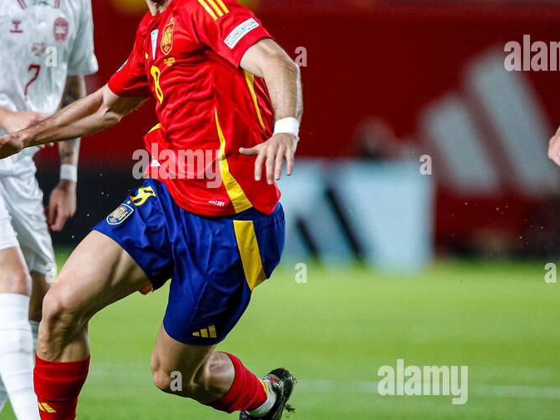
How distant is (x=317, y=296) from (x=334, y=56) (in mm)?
6472

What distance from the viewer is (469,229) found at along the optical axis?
22.2m

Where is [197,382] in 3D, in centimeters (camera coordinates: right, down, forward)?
(-36, 77, 676)

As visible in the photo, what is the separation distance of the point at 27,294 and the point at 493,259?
54.2 feet

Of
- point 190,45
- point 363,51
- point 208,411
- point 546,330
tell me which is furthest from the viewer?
point 363,51

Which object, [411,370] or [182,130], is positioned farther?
[411,370]

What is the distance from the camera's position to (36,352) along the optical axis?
7.03m

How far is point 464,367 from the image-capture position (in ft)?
37.6

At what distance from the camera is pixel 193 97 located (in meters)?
6.46

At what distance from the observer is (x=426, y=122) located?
23.1 meters

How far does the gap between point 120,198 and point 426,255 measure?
13.1 metres

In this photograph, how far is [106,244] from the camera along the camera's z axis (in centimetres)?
640

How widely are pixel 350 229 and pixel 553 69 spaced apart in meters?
6.04

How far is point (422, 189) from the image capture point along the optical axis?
20673mm

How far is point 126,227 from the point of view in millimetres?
6460

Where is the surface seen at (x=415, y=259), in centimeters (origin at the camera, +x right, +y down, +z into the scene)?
(181, 67, 2069)

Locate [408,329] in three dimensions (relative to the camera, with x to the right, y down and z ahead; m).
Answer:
(1.14, 1.06, 13.71)

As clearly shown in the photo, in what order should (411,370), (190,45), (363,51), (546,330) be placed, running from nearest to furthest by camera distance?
(190,45), (411,370), (546,330), (363,51)

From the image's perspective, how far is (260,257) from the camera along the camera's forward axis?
6584 mm

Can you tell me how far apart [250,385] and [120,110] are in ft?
4.57

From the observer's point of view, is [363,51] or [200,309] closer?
[200,309]

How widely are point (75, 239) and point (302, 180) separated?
11.0 metres

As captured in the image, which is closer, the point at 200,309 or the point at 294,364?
the point at 200,309
